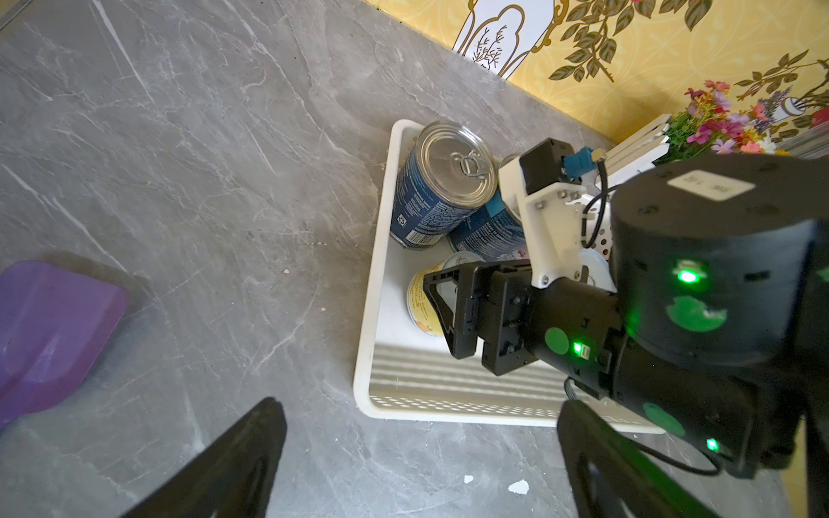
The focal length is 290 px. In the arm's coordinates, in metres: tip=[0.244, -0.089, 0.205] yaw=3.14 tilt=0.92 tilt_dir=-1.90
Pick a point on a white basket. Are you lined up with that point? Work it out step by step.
White basket: at (412, 382)
Going straight down, the gripper lands at: (332, 389)
Error right in the image ≈ 0.081 m
Error up in the image ≈ 0.005 m
Image right, in the arm's axes = (cos(yaw), sin(yaw)) = (cos(3.14), sin(3.14)) = (-1.000, 0.002)
Image up, in the arm's axes = (-sin(yaw), cos(yaw)) = (-0.002, -1.000)
Move = error right * image right + error up * image up = 0.081 * (-1.000, 0.002) + 0.005 * (-0.002, -1.000) = (-0.081, -0.005) m
Target = tip + move = (0.244, -0.089) + (-0.081, -0.005) = (0.163, -0.094) m
Length of the move = sqrt((-0.081)^2 + (-0.005)^2) = 0.081 m
Lined up (within 0.02 m)? 0.081 >= 0.02, so no
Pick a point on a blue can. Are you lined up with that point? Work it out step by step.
Blue can: at (447, 178)
Going straight down, the gripper lands at: (332, 389)
Error right in the image ≈ 0.069 m
Error up in the image ≈ 0.164 m
Image right, in the arm's axes = (cos(yaw), sin(yaw)) = (cos(3.14), sin(3.14)) = (-1.000, 0.002)
Image up, in the arm's axes = (-sin(yaw), cos(yaw)) = (-0.002, -1.000)
Move = error right * image right + error up * image up = 0.069 * (-1.000, 0.002) + 0.164 * (-0.002, -1.000) = (-0.069, -0.164) m
Target = tip + move = (0.244, -0.089) + (-0.069, -0.164) = (0.175, -0.253) m
Length of the move = sqrt((-0.069)^2 + (-0.164)^2) = 0.178 m
Lined up (within 0.02 m)? 0.178 >= 0.02, so no
